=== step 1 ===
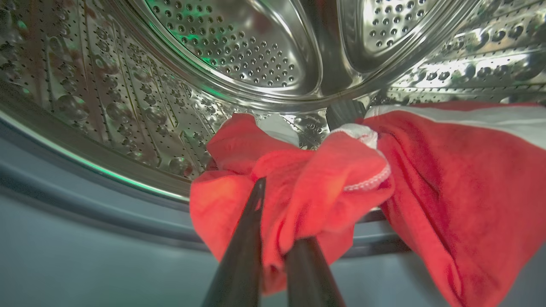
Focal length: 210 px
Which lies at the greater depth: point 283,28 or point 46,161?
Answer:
Of the two, point 283,28 and point 46,161, the farther is point 283,28.
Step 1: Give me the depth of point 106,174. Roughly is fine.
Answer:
Measured from the camera, point 106,174 is 134mm away.
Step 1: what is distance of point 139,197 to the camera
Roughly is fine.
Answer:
Point 139,197 has a depth from the camera of 140mm.
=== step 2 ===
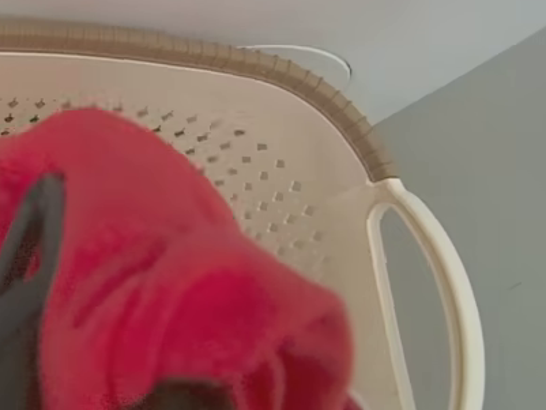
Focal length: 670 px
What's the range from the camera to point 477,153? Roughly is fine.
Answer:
The distance from the camera to point 477,153 comes out to 549mm.
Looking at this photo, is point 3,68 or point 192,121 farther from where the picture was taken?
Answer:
Of point 3,68 and point 192,121, the one sitting further away is point 192,121.
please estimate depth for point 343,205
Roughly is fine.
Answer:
Seen from the camera, point 343,205 lies at a depth of 284mm.
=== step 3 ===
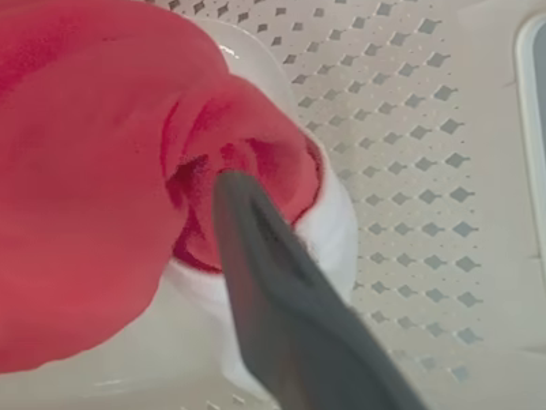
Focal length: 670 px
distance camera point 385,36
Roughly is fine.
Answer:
Relative to the camera, point 385,36 sits at a depth of 235mm.
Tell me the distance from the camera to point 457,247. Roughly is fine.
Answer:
Relative to the camera, point 457,247 sits at a depth of 232mm.
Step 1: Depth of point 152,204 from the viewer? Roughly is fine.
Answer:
The camera is separated from point 152,204 by 143mm.
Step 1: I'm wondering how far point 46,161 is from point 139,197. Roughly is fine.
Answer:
Point 139,197 and point 46,161 sit about 54mm from each other.
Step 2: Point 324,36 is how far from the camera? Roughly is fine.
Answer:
The range from the camera to point 324,36 is 310mm.
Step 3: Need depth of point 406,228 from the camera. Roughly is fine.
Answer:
By my estimate, point 406,228 is 245mm from the camera.
